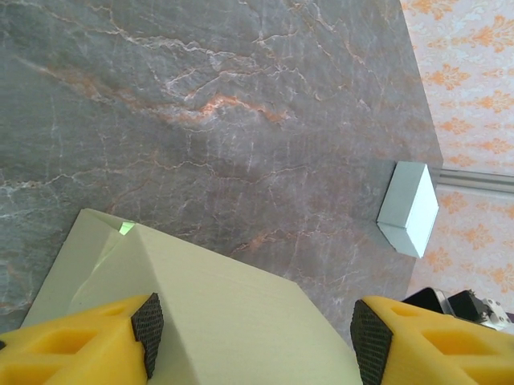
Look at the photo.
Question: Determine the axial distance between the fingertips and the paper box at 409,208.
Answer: 12.5 in

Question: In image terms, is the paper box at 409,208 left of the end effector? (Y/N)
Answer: N

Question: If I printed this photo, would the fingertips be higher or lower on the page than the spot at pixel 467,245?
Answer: lower

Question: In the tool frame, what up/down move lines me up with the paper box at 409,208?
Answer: 5.4 in down

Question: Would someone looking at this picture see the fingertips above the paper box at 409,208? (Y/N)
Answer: N

